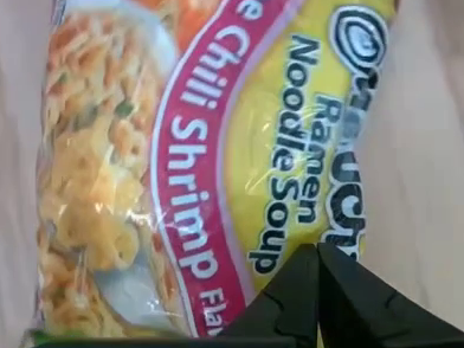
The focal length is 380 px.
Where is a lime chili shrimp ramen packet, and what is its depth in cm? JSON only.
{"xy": [210, 85], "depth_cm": 10.1}
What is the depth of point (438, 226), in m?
0.149
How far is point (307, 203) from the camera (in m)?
0.105
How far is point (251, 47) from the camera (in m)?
0.104
